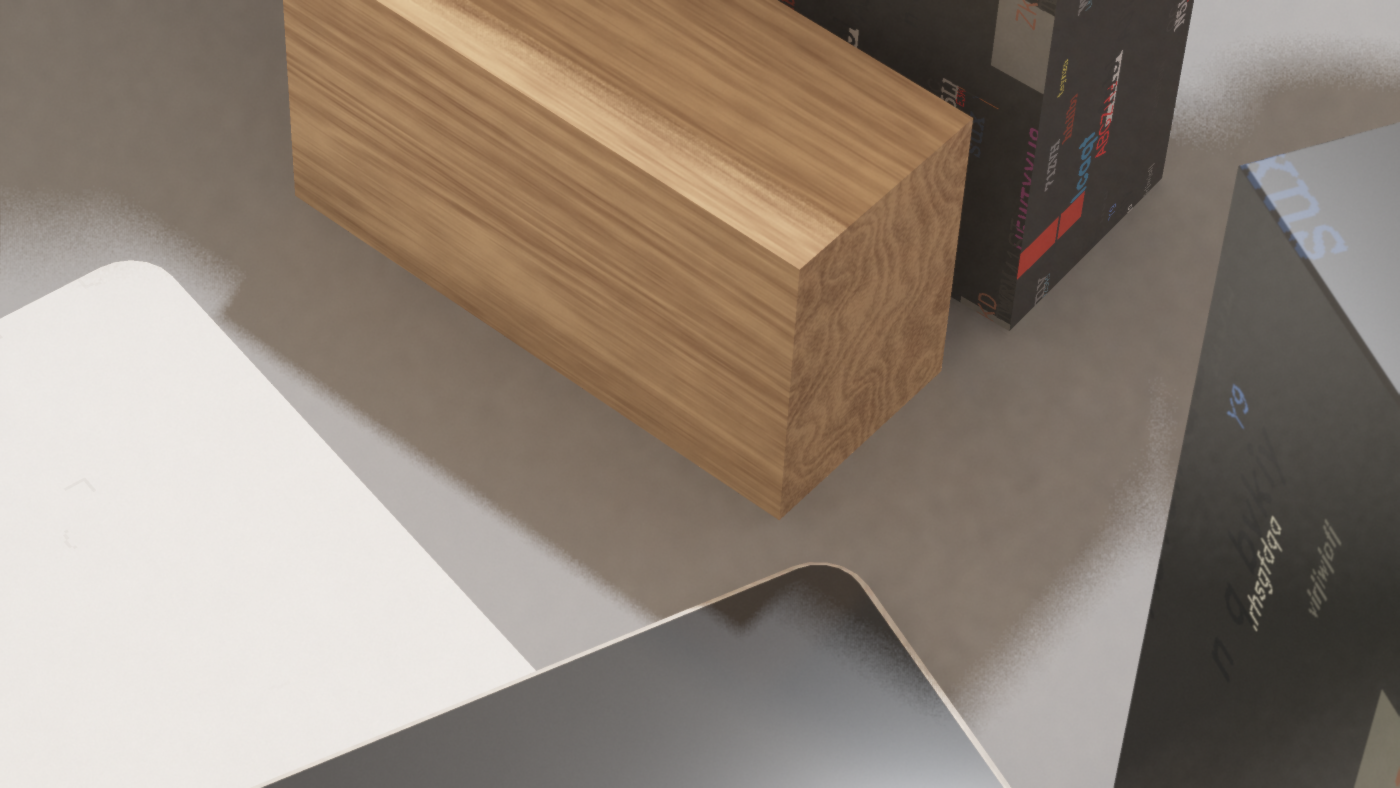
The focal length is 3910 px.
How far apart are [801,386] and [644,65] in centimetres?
7.0

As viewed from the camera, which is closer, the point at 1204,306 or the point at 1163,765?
the point at 1163,765

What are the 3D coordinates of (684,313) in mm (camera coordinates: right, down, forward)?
(-3, -16, 763)

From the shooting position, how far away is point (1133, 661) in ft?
2.507

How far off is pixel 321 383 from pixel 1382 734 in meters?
0.296

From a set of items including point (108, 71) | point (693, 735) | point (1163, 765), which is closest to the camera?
point (1163, 765)

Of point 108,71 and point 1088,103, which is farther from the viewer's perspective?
point 108,71

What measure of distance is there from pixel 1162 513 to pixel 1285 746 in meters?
0.183

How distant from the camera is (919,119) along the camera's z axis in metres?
0.754

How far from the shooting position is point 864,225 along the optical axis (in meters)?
0.741

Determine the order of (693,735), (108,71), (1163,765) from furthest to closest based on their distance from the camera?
(108,71) → (693,735) → (1163,765)

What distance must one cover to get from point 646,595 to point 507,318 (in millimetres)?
73

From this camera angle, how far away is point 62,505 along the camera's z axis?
30.70 inches

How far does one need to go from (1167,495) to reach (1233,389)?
203 mm

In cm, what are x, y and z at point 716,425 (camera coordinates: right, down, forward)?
(0.3, 0.6, 77.9)

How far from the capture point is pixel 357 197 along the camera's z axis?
0.820 m

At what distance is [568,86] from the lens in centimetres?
75.7

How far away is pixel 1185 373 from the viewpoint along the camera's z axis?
2.669 feet

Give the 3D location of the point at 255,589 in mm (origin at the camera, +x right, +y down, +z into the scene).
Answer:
(-87, 38, 768)

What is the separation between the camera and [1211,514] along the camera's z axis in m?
0.611

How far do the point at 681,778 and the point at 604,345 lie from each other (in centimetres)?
10.1

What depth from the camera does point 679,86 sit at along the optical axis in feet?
2.486
